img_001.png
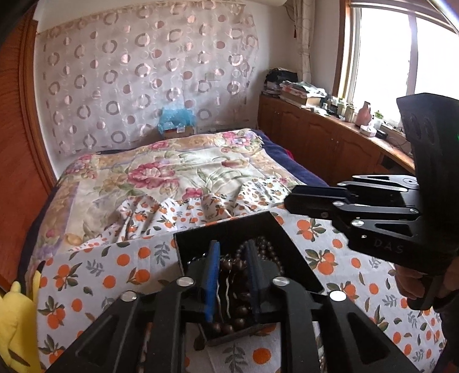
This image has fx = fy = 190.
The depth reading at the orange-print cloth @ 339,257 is 24.5cm.
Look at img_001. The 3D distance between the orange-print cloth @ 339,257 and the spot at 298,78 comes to 210.5cm.
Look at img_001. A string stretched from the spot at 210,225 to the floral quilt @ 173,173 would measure 79.6cm.
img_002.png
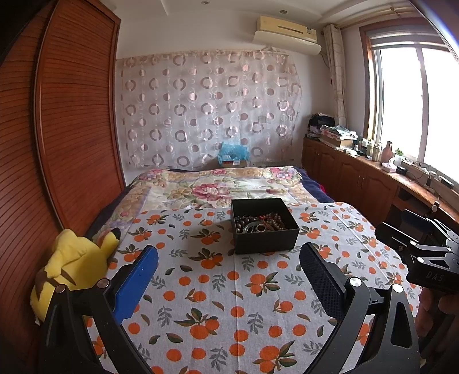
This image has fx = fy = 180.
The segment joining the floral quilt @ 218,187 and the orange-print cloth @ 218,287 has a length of 105.7cm.
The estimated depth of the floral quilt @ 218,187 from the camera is 130.7cm.
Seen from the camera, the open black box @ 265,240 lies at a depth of 33.0cm.
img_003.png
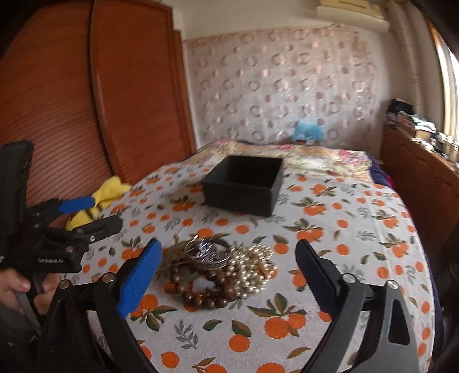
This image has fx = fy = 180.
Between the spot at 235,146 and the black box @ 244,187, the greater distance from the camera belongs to the spot at 235,146.
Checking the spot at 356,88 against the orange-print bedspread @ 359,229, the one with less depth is the orange-print bedspread @ 359,229.
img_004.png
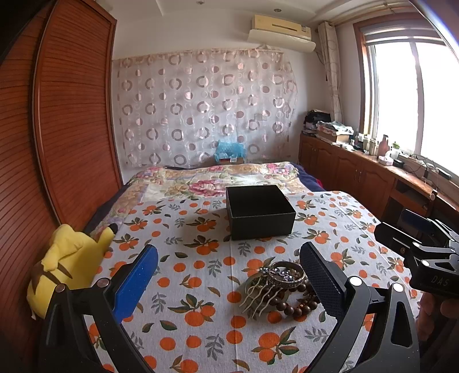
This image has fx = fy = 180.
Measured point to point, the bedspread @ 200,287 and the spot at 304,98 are 251.0cm apart.
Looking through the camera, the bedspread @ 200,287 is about 24.7cm away.
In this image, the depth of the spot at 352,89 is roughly 145.9cm.
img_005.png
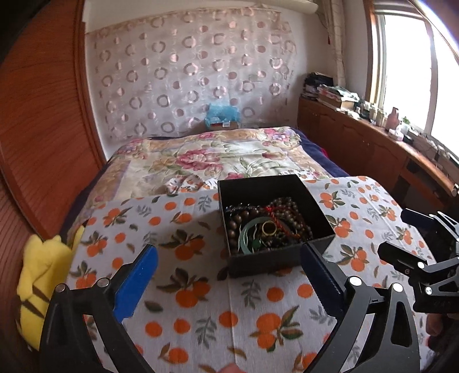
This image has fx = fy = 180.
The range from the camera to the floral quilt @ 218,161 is 101.2cm.
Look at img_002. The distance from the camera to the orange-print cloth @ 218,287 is 27.4cm.
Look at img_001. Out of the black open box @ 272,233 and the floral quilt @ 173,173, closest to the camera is the black open box.
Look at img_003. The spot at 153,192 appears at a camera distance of 41.7cm.
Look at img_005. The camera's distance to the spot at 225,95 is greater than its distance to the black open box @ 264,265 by 158.1cm.
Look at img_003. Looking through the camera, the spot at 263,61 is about 159.5cm away.
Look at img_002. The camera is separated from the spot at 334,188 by 167.1cm.
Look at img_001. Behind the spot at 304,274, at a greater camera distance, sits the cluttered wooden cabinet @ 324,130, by 117.5cm.
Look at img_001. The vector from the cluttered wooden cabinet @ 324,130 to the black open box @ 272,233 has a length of 143.7cm.
